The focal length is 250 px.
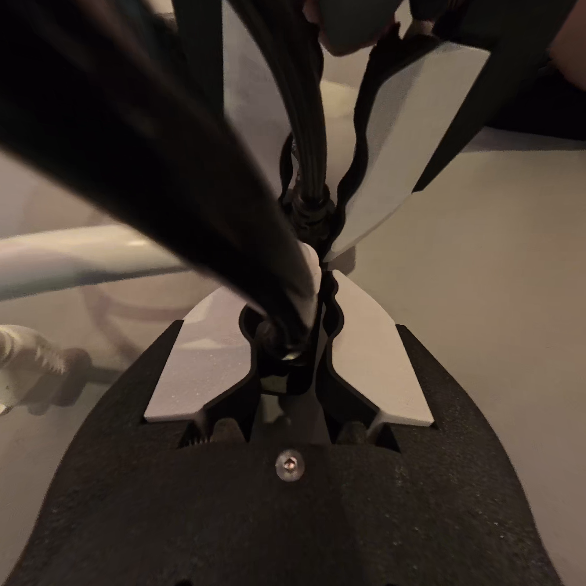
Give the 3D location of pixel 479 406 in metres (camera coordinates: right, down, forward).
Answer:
(0.114, 0.070, 0.150)

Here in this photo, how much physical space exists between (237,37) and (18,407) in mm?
202

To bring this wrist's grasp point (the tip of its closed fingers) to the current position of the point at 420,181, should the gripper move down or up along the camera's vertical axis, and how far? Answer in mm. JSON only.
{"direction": "up", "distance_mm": 33}

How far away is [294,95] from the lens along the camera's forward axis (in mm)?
63

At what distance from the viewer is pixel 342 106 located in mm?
201

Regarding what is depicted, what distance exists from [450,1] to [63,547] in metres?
0.144

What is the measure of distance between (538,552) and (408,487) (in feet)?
0.073

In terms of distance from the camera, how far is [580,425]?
150 mm

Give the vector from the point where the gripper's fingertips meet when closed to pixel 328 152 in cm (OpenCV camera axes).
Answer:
(2.9, -10.0, 4.6)

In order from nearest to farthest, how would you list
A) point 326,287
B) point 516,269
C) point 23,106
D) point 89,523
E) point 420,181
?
point 23,106
point 89,523
point 420,181
point 326,287
point 516,269

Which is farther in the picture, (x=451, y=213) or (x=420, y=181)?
(x=451, y=213)

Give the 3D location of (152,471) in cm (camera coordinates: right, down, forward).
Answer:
(-2.7, 3.5, 4.8)

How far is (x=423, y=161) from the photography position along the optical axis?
8.6cm

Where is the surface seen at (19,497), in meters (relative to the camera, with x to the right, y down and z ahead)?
(-0.140, 0.105, 0.126)

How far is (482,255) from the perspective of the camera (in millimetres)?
175

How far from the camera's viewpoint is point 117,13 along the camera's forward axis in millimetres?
24

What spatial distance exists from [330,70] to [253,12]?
0.660ft

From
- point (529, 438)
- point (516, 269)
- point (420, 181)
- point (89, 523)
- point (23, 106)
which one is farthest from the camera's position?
point (516, 269)

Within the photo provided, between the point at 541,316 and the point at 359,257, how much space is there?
12.9 cm

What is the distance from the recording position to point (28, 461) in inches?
5.12

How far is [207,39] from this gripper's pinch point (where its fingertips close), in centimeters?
10.1

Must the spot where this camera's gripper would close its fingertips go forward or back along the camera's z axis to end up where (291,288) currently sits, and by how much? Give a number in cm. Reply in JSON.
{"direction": "back", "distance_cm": 9.0}

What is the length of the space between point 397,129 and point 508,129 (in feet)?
0.684

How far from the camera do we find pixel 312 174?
0.084 metres

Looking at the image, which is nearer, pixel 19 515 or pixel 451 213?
pixel 19 515

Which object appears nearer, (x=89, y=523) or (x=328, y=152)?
(x=89, y=523)

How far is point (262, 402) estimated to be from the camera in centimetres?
14.4
